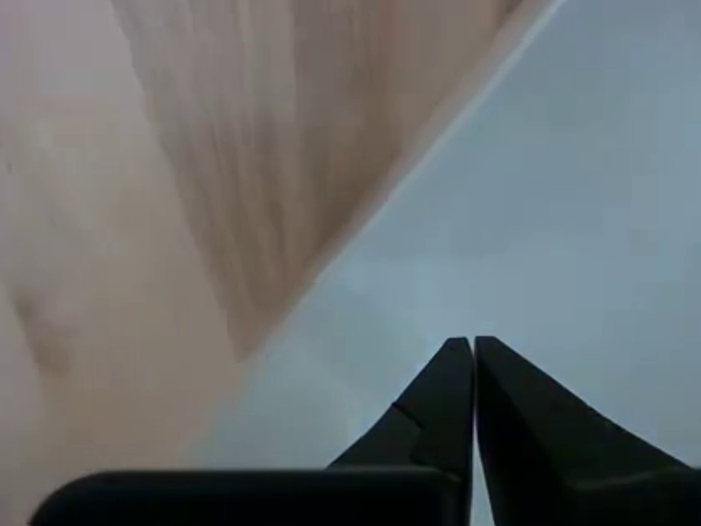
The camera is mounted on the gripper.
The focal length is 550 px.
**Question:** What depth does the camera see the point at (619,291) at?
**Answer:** 15.3 centimetres

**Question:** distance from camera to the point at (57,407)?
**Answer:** 17.1 centimetres

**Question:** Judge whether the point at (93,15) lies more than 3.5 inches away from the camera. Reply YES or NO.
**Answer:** YES

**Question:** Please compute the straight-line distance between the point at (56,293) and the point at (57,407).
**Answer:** 3.7 centimetres

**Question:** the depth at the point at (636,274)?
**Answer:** 15.1 centimetres

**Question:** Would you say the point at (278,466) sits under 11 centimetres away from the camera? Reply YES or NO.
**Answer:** NO

